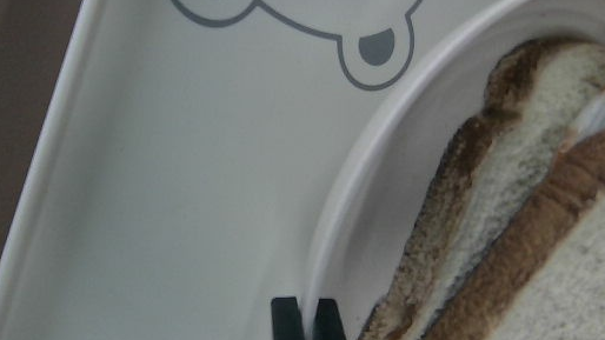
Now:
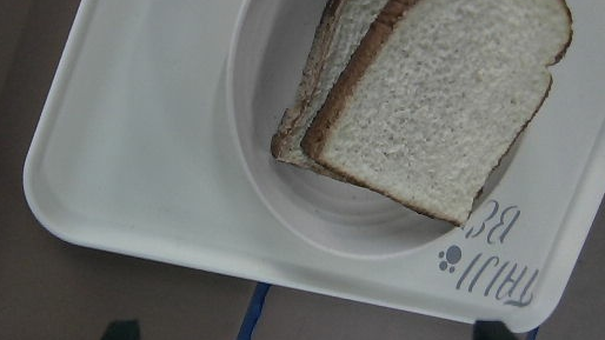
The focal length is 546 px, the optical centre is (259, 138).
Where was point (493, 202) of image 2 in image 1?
hidden
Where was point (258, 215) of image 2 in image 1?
out of view
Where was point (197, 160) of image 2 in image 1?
[210, 327]
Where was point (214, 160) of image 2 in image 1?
[234, 322]
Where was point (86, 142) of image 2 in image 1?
[52, 332]
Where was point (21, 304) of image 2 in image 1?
out of view
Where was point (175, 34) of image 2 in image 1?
[177, 164]
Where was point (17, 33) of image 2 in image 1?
out of view
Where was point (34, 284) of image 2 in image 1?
out of view
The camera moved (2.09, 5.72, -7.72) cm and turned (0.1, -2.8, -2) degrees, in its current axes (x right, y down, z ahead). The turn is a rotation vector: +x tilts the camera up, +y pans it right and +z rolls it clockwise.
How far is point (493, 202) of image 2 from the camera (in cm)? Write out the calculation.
Match in image 1: hidden, so can't triangulate
Depth by eye ≈ 36.9 cm
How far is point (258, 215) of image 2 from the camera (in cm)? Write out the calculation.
Match in image 1: out of view, so can't triangulate
Depth by eye ≈ 29.6 cm
